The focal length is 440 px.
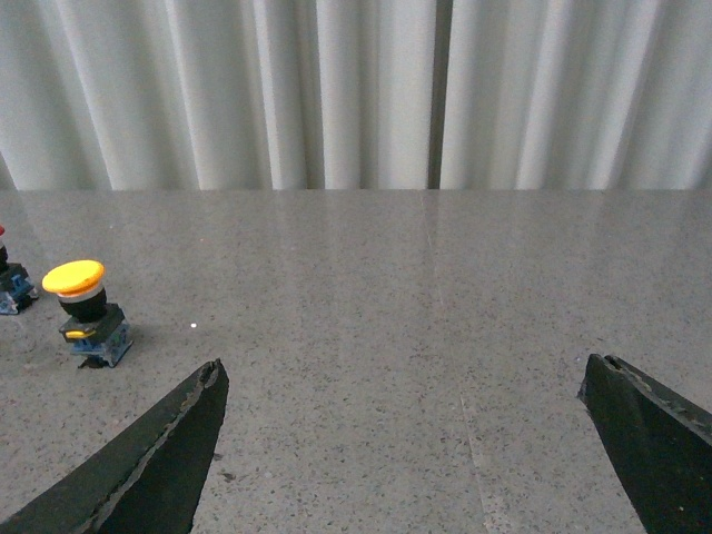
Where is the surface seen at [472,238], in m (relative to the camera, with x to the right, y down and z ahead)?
(0.135, -0.039, 0.517)

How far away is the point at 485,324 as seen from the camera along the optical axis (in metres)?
0.373

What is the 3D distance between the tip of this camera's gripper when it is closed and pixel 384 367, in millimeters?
233

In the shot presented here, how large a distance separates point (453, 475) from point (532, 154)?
53.3cm

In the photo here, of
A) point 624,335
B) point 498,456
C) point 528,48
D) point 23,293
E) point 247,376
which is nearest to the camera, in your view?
point 498,456

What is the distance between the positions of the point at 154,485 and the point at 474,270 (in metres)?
0.412

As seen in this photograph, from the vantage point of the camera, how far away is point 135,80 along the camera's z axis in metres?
0.635

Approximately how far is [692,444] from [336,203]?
0.565 m

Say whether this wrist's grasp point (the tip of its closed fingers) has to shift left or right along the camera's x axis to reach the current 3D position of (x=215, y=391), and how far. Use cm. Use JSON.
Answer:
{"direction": "left", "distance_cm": 3.8}

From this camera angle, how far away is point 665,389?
83 millimetres

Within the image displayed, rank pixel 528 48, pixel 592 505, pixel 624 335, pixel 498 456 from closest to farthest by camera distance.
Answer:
1. pixel 592 505
2. pixel 498 456
3. pixel 624 335
4. pixel 528 48

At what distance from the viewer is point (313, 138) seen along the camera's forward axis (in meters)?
0.673

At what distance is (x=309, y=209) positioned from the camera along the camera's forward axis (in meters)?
0.598

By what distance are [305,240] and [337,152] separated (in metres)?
0.205

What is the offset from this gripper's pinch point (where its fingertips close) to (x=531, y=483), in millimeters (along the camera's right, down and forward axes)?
(90, 96, 147)

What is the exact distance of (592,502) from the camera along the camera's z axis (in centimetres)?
23.6

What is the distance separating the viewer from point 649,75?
0.594m

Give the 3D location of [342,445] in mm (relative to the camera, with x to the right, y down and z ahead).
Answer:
(-9, 106, 270)

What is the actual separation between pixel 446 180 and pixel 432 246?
212mm

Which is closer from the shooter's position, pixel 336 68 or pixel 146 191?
pixel 336 68

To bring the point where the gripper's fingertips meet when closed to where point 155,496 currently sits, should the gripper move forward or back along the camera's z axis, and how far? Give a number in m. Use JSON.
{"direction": "back", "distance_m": 0.030}

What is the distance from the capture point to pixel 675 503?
0.249 feet

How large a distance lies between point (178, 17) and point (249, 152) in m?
0.203

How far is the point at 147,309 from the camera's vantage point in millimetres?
397

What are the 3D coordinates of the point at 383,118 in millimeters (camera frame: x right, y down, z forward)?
(40, -229, 657)

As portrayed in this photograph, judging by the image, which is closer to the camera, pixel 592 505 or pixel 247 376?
pixel 592 505

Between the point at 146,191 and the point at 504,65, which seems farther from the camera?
the point at 146,191
